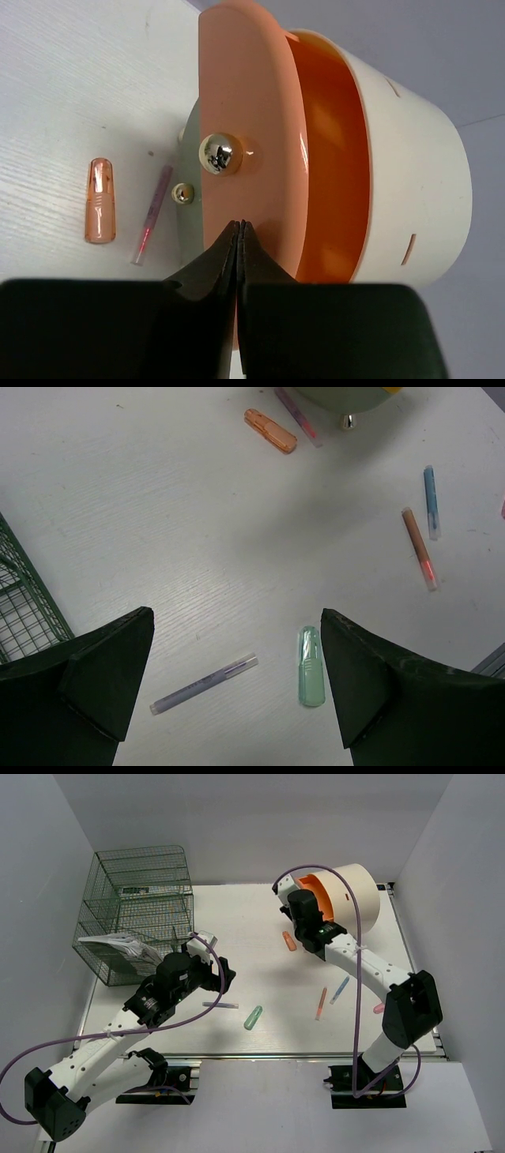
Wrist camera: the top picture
| the orange cap @ (x=100, y=200) breadth (m) | 0.03 |
| depth of the pink pen @ (x=151, y=213) (m) | 0.34 |
| the orange cap @ (x=100, y=200) size along longest axis (m) | 0.09 |
